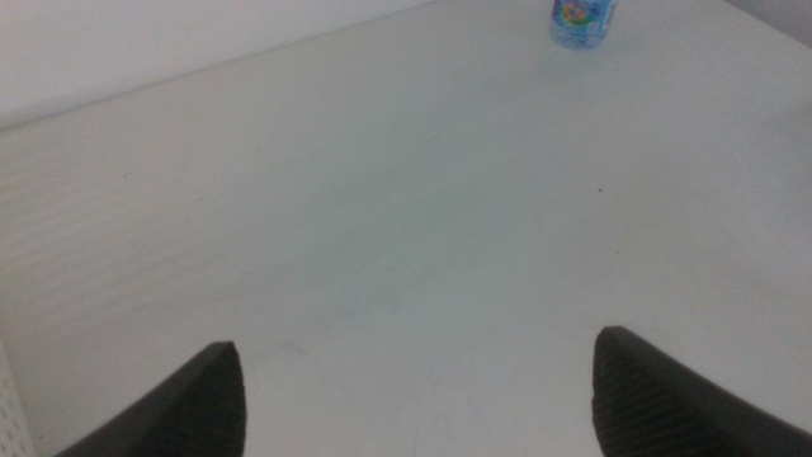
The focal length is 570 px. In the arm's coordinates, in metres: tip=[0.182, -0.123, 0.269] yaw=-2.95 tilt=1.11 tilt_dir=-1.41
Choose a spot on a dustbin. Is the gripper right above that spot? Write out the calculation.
Dustbin: pixel (8, 413)
Going straight down, the gripper lands: below the picture
Error right in the picture: about -0.248 m
Error up in the picture: about 0.105 m
Picture right, in the arm's axes = (cos(yaw), sin(yaw)) = (cos(-2.95), sin(-2.95)) = (-0.982, -0.190)
Picture up, in the arm's axes = (-sin(yaw), cos(yaw)) = (0.190, -0.982)
Move = error right * picture right + error up * picture up = -0.248 * (-0.982, -0.190) + 0.105 * (0.190, -0.982) = (0.263, -0.056) m
New position = tip + move = (0.182, -0.123) + (0.263, -0.056) = (0.445, -0.179) m
Length of the move = sqrt(0.263^2 + (-0.056)^2) = 0.269 m
Lined up (within 0.02 m)? 0.269 >= 0.02, so no
